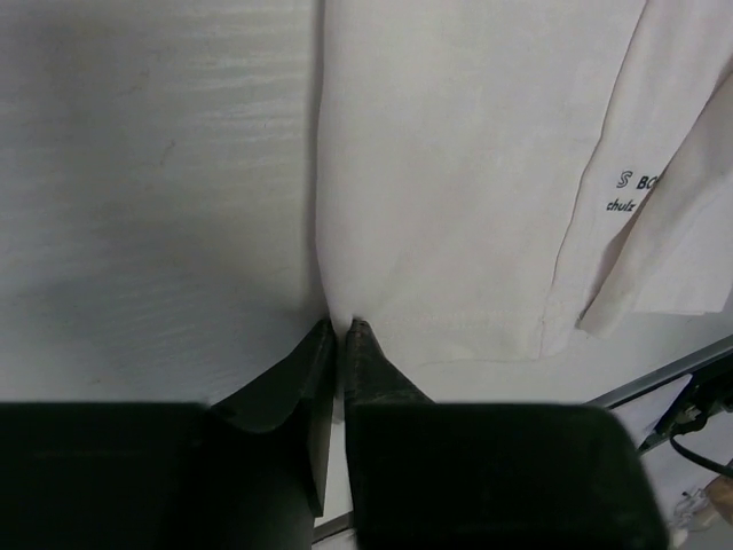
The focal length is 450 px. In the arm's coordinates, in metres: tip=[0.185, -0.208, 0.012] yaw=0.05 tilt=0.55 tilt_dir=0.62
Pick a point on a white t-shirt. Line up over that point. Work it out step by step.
White t-shirt: pixel (499, 138)
Spot straight below the gripper: (340, 328)
Gap right in the picture ≈ 0.057 m
Gap up in the picture ≈ 0.055 m
Picture right, in the arm's axes = (cos(yaw), sin(yaw)) = (cos(0.05), sin(0.05)) = (0.999, 0.050)
Picture up, in the arm's axes = (-sin(yaw), cos(yaw)) = (-0.050, 0.999)
Move = gap right · picture right + gap up · picture up = 0.057 · (0.999, 0.050) + 0.055 · (-0.050, 0.999) = (0.054, 0.058) m
New position = tip + move = (0.185, -0.208) + (0.054, 0.058) = (0.239, -0.150) m
Distance to move = √(0.054² + 0.058²) = 0.079 m
Lined up before moving (within 0.02 m)? 0.079 ≥ 0.02, so no
